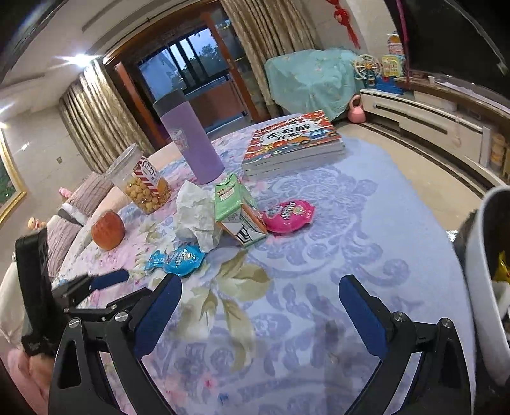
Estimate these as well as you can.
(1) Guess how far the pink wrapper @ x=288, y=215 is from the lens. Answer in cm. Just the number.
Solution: 19.5
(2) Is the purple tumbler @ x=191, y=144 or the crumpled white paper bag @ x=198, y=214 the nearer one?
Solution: crumpled white paper bag
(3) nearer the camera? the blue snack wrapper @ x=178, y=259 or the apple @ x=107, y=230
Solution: blue snack wrapper
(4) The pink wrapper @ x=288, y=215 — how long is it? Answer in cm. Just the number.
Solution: 5.5
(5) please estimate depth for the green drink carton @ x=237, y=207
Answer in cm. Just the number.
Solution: 17.8
